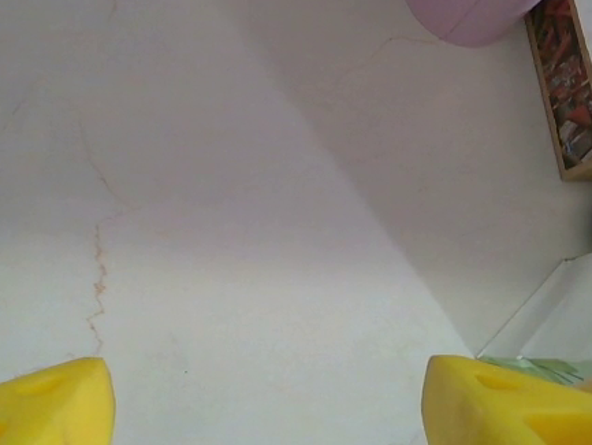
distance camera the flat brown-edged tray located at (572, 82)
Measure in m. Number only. 0.422
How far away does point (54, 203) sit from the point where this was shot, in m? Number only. 0.345
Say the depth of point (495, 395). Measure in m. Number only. 0.078
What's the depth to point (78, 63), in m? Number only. 0.371
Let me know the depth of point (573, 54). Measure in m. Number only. 0.418
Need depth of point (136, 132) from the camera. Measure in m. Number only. 0.369
